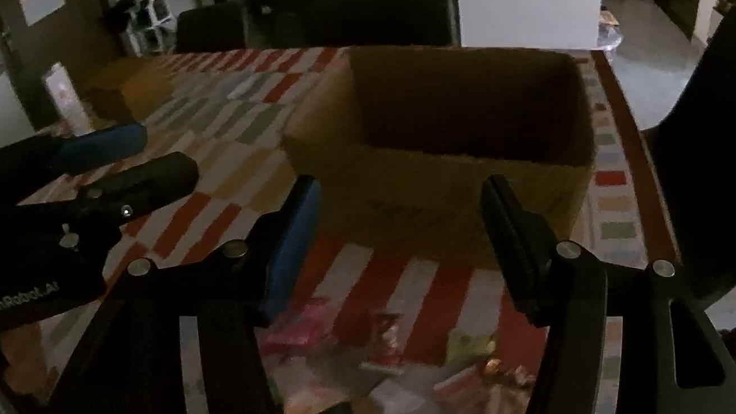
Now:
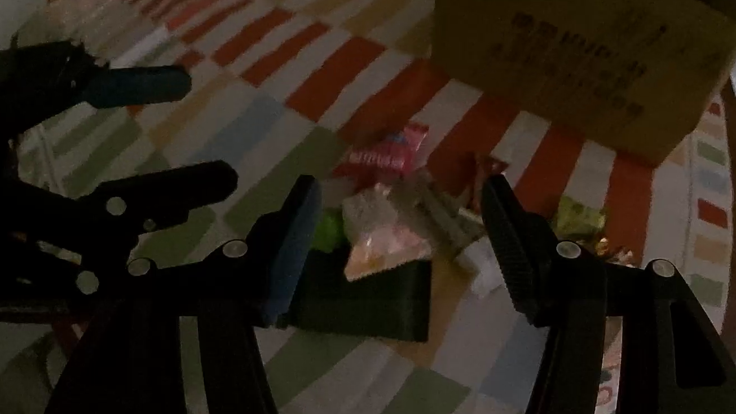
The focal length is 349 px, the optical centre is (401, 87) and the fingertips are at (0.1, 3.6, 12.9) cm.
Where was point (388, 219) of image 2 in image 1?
[307, 381]
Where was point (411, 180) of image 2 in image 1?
[319, 347]
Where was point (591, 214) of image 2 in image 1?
[479, 342]
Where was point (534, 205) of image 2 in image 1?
[426, 349]
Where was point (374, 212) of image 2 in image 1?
[294, 379]
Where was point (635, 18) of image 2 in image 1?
[465, 191]
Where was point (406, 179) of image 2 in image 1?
[315, 347]
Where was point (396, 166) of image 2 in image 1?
[300, 343]
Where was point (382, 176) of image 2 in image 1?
[294, 351]
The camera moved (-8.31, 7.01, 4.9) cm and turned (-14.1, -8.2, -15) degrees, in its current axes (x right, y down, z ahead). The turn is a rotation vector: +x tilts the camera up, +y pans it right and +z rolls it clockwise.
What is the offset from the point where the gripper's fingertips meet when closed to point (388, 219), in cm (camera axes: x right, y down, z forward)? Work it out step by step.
Match in image 1: (307, 381)
Lens distortion: too large to triangulate
Depth ≈ 19.3 cm
Right of the camera ≈ -0.7 cm
Down from the camera ≈ 7.7 cm
Offset = (right, down, depth) - fingertips = (-0.7, 7.7, 19.3) - (0.1, 3.6, 12.9) = (-0.8, 4.1, 6.4) cm
Between the fingers? no
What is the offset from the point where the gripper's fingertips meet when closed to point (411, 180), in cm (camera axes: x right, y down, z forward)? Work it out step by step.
Match in image 1: (319, 347)
Lens distortion: too large to triangulate
Depth ≈ 22.6 cm
Right of the camera = (x - centre x) * depth / focal length = (411 - 401) * 22.6 / 349 = 0.6 cm
Down from the camera = (y - centre y) * depth / focal length = (180 - 87) * 22.6 / 349 = 6.0 cm
Offset = (right, down, depth) - fingertips = (0.6, 6.0, 22.6) - (0.1, 3.6, 12.9) = (0.5, 2.4, 9.7) cm
Between the fingers? no
